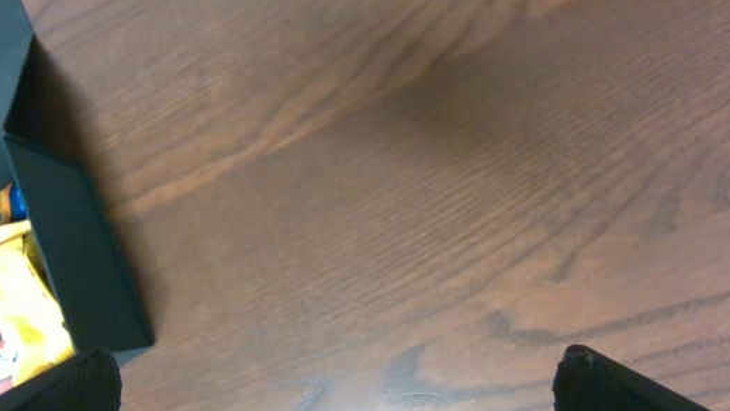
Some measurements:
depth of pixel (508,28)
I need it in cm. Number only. 35.3
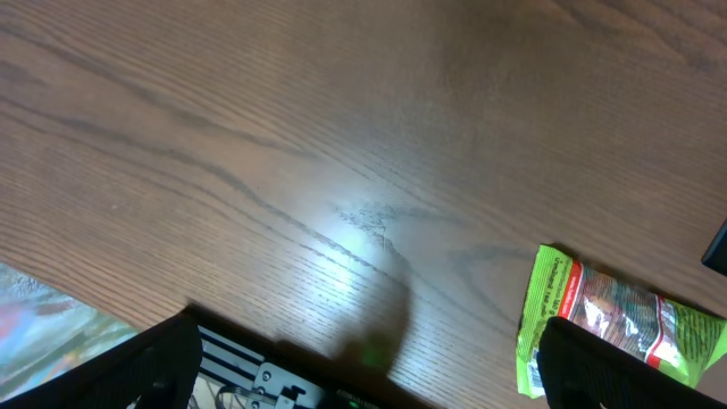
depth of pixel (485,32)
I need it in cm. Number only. 30.1
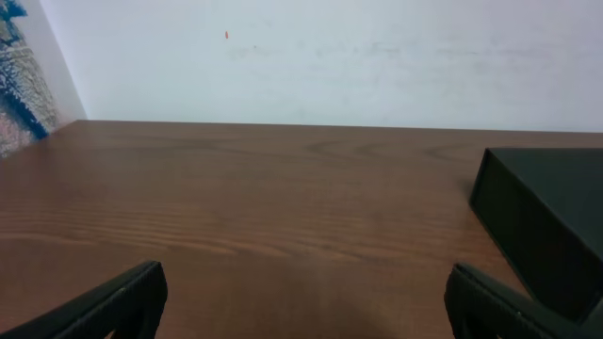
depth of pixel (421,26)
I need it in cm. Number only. 52.2
